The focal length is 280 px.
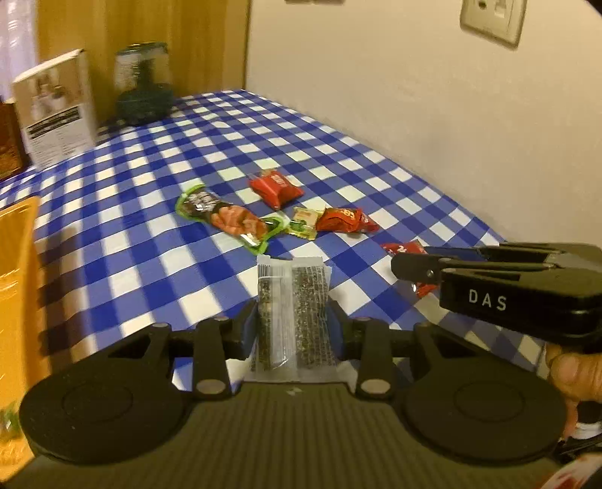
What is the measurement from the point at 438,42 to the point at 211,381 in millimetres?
439

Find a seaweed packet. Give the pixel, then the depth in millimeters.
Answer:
[292,312], 149 millimeters

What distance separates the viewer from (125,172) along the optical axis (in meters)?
0.35

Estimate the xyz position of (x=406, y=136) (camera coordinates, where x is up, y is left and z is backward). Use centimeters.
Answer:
(16.0, -18.0, -39.7)

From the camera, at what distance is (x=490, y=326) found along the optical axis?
0.21m

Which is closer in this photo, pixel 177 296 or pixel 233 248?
pixel 177 296

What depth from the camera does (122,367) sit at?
6.0 centimetres

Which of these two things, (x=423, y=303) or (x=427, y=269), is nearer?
(x=427, y=269)

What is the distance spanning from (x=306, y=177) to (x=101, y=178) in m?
0.30

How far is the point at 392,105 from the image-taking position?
1.285 feet

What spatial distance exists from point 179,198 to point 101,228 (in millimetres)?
101

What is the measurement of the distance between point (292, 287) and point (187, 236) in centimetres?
15.6

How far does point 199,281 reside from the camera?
0.23 m

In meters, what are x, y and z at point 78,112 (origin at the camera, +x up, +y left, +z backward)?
(0.217, 0.371, -0.342)

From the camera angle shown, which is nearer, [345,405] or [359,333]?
[345,405]

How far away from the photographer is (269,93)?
0.62 metres

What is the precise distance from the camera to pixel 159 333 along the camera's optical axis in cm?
8.4

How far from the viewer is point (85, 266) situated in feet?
0.74
